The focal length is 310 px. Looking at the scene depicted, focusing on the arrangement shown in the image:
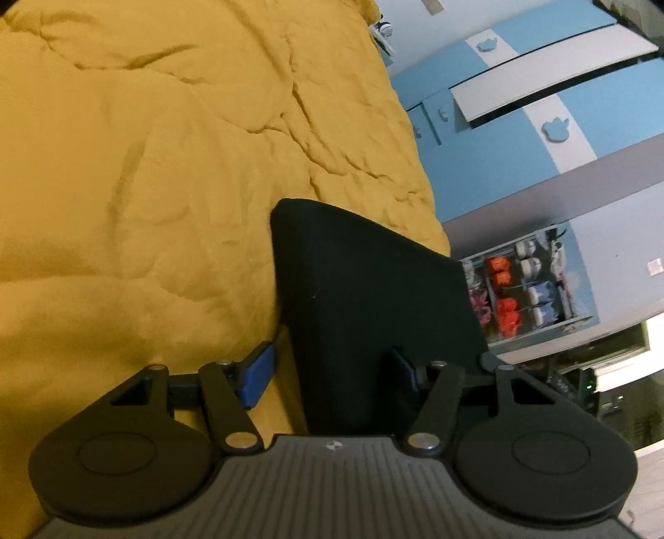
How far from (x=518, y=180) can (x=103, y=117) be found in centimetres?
142.1

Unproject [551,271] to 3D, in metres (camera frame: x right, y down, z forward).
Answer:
(1.064, -0.021, 1.227)

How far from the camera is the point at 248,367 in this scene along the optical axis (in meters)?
0.107

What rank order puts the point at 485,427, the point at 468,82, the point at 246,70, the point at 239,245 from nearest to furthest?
the point at 485,427, the point at 239,245, the point at 246,70, the point at 468,82

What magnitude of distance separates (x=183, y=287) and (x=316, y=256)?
0.067m

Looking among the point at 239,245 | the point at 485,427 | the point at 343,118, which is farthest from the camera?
the point at 343,118

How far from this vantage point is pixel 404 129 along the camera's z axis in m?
0.472

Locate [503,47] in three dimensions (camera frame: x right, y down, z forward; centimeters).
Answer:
(99.8, -133.4, 122.5)

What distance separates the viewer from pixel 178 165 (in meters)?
0.131

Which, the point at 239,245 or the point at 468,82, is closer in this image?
the point at 239,245

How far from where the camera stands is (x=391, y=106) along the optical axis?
471 millimetres

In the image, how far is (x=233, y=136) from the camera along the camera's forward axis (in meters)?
0.169

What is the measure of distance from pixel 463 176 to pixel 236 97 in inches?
54.38

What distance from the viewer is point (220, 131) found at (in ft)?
0.531

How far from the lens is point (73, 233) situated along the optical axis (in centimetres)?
8.3

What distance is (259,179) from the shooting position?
174 mm

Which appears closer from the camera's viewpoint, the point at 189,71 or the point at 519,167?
the point at 189,71

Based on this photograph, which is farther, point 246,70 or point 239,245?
point 246,70

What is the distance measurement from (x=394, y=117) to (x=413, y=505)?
19.68 inches

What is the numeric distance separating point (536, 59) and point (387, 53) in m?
0.832

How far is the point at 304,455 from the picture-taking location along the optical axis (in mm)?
57

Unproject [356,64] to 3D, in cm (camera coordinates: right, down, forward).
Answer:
(4.0, -35.3, 42.6)

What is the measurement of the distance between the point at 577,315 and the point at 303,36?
1590 mm
